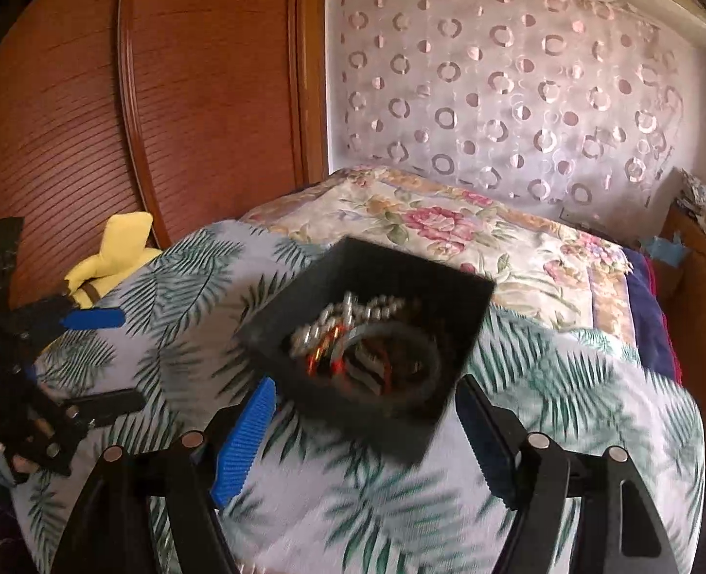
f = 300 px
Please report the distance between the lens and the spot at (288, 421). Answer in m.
0.179 meters.
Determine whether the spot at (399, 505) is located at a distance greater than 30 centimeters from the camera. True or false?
False.
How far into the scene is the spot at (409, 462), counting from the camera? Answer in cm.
14.3 centimeters.
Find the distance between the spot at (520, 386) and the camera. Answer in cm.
18.6 centimeters.
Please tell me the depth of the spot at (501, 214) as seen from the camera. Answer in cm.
105.4 centimeters.
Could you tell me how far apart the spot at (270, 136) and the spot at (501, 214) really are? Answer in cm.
95.7 centimeters.
